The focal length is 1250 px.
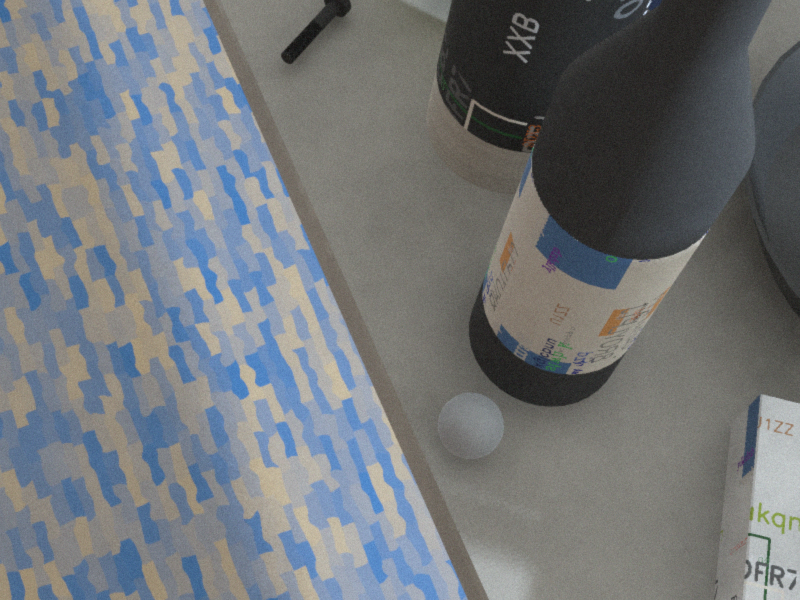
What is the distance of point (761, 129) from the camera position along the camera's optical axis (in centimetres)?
65.5

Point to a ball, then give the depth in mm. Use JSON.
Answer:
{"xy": [470, 425], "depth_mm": 564}

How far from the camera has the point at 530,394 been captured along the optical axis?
1.951ft

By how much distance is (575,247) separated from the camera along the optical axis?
476mm

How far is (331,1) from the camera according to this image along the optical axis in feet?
2.250

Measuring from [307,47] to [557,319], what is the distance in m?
0.245

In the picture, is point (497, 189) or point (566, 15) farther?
point (497, 189)

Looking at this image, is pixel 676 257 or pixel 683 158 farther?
pixel 676 257

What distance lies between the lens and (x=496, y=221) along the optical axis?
64.8 cm

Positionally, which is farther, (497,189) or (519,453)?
(497,189)

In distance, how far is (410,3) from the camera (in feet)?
2.315

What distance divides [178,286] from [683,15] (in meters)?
1.140

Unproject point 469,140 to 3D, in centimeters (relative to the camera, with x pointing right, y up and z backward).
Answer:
(3.5, 8.0, -62.8)

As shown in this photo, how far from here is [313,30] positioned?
676mm

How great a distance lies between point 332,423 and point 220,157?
0.377 metres

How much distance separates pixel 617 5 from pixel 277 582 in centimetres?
93.6

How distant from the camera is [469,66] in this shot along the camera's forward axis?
1.924 ft

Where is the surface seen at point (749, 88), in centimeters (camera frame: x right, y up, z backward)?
(11.9, 7.2, -42.6)
